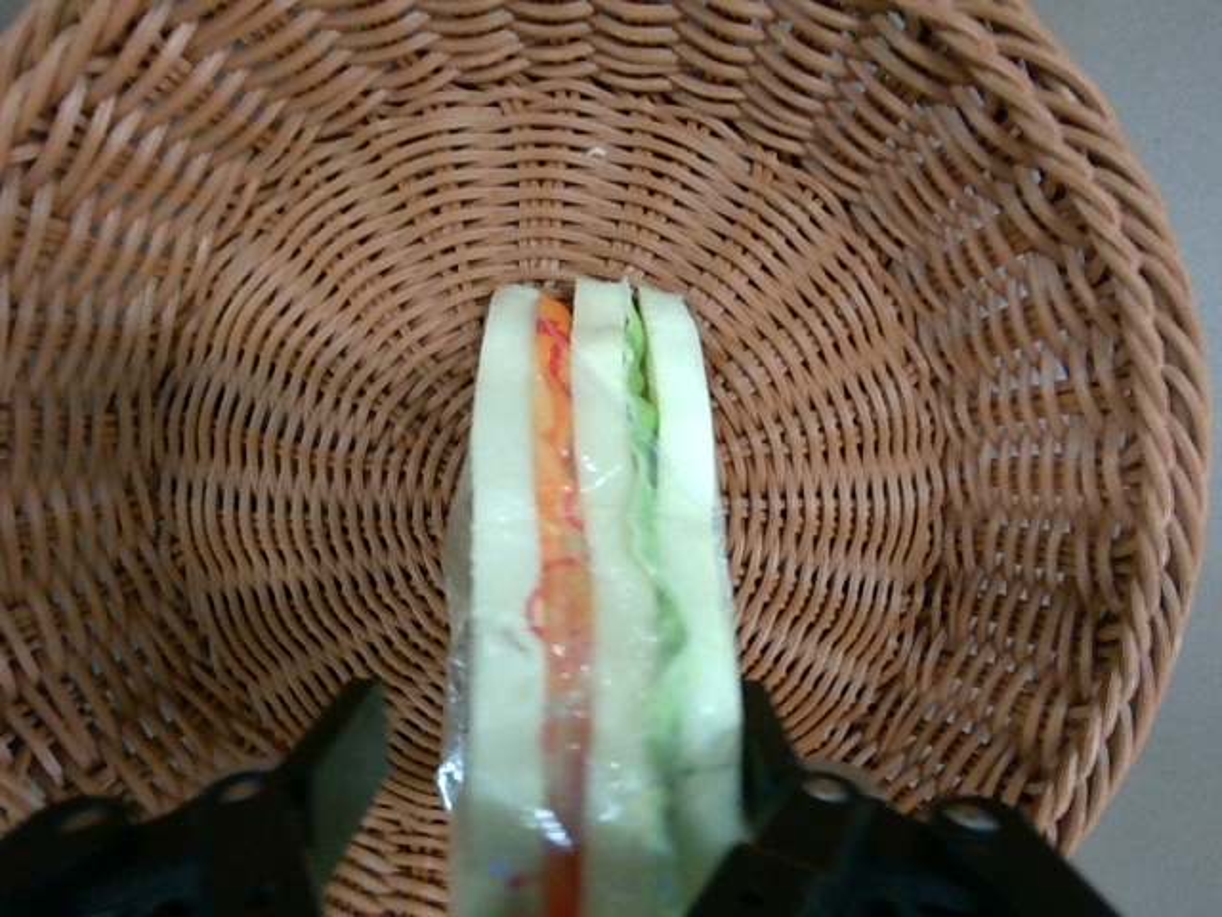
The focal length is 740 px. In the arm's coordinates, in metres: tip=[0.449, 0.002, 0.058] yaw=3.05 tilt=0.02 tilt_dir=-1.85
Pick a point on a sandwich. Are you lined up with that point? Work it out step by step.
Sandwich: at (592, 650)
Where the gripper would land: (561, 705)
Offset right in the image ≈ 0.007 m
Offset up in the image ≈ 0.023 m
Image right, in the arm's axes = (cos(yaw), sin(yaw)) = (cos(3.05), sin(3.05)) = (-0.996, 0.091)
Image up, in the arm's axes = (-sin(yaw), cos(yaw)) = (-0.091, -0.996)
Move = offset right · image right + offset up · image up = 0.007 · (-0.996, 0.091) + 0.023 · (-0.091, -0.996) = (-0.009, -0.022) m
Target = tip + move = (0.449, 0.002) + (-0.009, -0.022) = (0.440, -0.020) m
Length of the move = √((-0.009)² + (-0.022)²) = 0.024 m
Lined up (within 0.02 m)? 0.024 ≥ 0.02, so no
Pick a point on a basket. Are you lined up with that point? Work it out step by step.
Basket: at (919, 381)
Where the gripper would land: (561, 705)
Offset right in the image ≈ 0.094 m
Offset up in the image ≈ 0.069 m
Image right, in the arm's axes = (cos(yaw), sin(yaw)) = (cos(3.05), sin(3.05)) = (-0.996, 0.091)
Image up, in the arm's axes = (-sin(yaw), cos(yaw)) = (-0.091, -0.996)
Move = offset right · image right + offset up · image up = 0.094 · (-0.996, 0.091) + 0.069 · (-0.091, -0.996) = (-0.100, -0.060) m
Target = tip + move = (0.449, 0.002) + (-0.100, -0.060) = (0.349, -0.058) m
Length of the move = √((-0.100)² + (-0.060)²) = 0.117 m
Lined up (within 0.02 m)? 0.117 ≥ 0.02, so no
